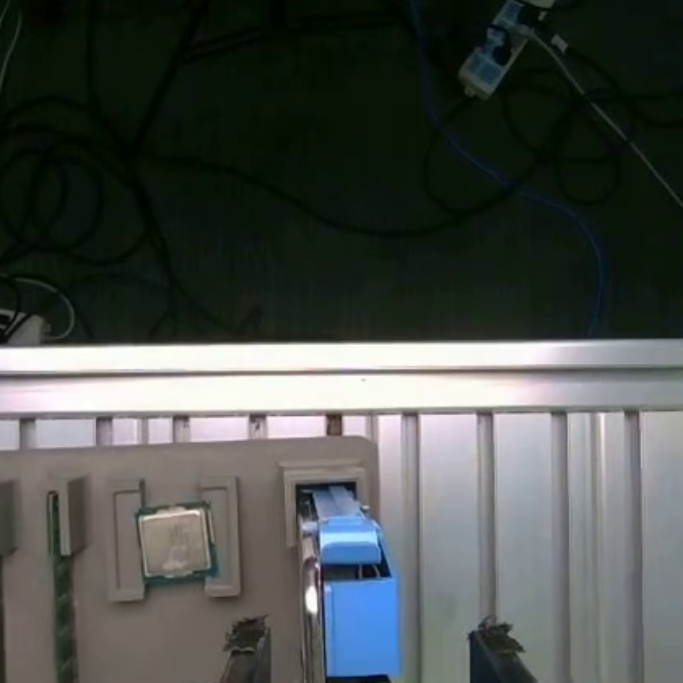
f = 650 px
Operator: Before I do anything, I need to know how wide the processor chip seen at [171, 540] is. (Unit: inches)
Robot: About 1.3 in
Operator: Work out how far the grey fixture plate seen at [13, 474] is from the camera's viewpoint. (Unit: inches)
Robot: About 12.6 in
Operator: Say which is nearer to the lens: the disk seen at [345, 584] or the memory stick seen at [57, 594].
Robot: The disk
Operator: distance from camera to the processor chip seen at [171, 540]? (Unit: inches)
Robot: About 12.3 in
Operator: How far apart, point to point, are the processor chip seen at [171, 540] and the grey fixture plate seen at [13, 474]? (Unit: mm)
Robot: About 87 mm
